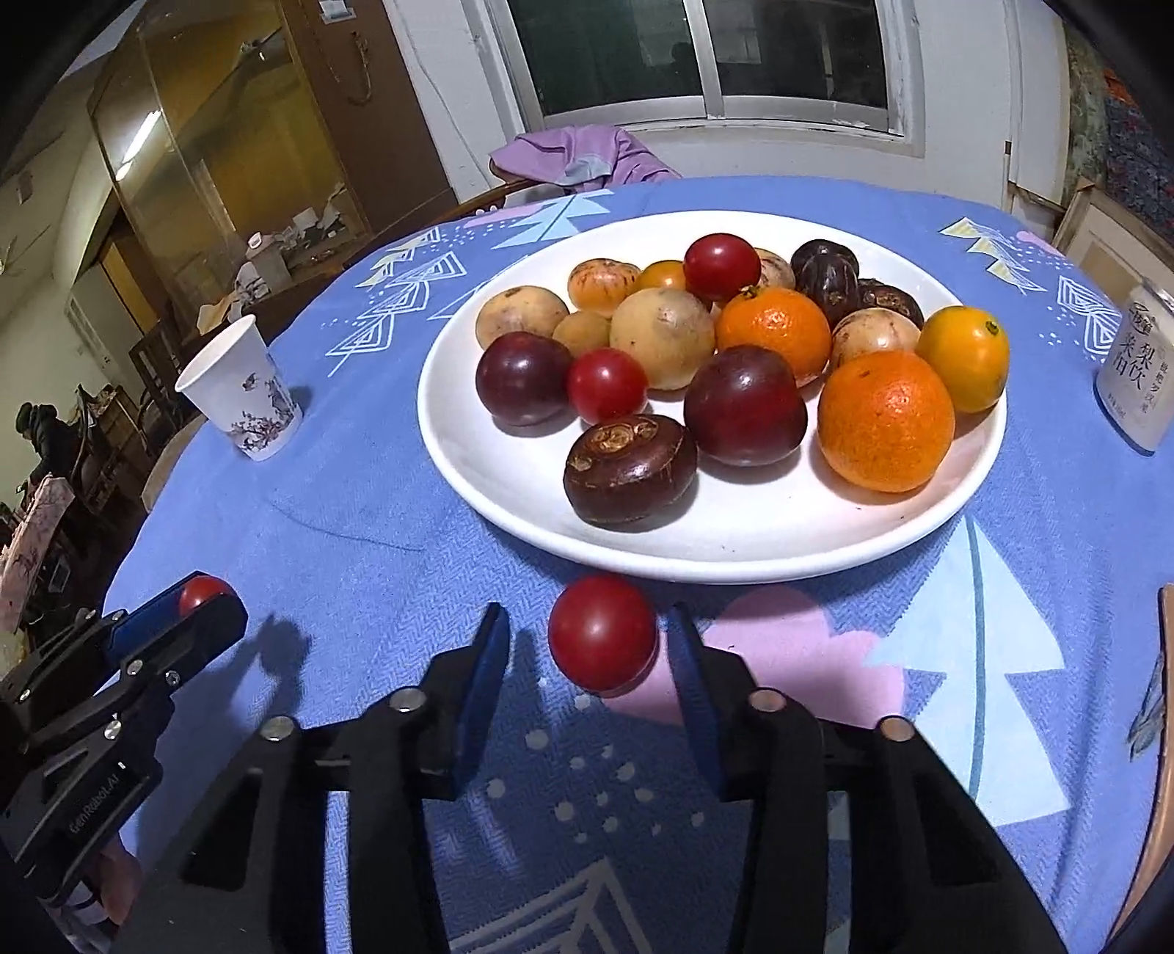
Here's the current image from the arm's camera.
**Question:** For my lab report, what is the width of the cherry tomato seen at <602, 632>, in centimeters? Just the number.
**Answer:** 3.2

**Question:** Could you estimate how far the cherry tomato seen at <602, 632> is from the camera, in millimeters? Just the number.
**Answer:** 110

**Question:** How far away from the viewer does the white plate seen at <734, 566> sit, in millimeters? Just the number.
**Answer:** 99

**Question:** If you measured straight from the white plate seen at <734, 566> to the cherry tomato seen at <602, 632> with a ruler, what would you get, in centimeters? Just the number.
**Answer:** 3.6

